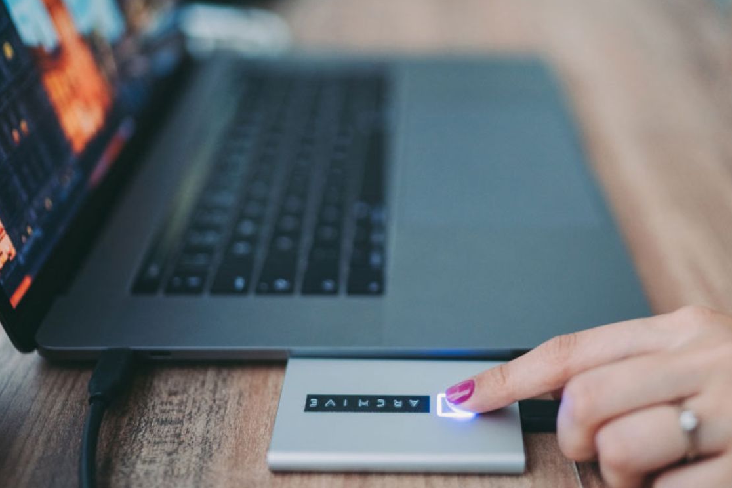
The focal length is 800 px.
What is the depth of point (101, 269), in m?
0.336
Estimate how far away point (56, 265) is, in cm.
32.2
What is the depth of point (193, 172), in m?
0.404
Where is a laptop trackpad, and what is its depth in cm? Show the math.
Location: (490, 149)
Edge pixels: (405, 108), (601, 206)
Size in the image = sqrt((601 - 405)**2 + (206 - 108)**2) = 219 px
Real size ~ 11.8 cm
Depth = focal length * real size / size in the image = 800 * 11.8 / 219 = 43.1 cm
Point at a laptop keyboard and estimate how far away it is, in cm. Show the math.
Location: (285, 197)
Edge pixels: (191, 293), (386, 80)
Size in the image = sqrt((386 - 191)**2 + (293 - 80)**2) = 289 px
Real size ~ 13.8 cm
Depth = focal length * real size / size in the image = 800 * 13.8 / 289 = 38.2 cm
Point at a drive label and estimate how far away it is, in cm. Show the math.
Location: (366, 404)
Edge pixels: (304, 403), (427, 405)
Size in the image = sqrt((427 - 304)**2 + (405 - 403)**2) = 123 px
Real size ~ 4.6 cm
Depth = focal length * real size / size in the image = 800 * 4.6 / 123 = 29.9 cm
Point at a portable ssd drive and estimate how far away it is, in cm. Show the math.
Location: (389, 421)
Edge pixels: (279, 409), (519, 432)
Size in the image = sqrt((519 - 279)**2 + (432 - 409)**2) = 241 px
Real size ~ 8.8 cm
Depth = focal length * real size / size in the image = 800 * 8.8 / 241 = 29.2 cm
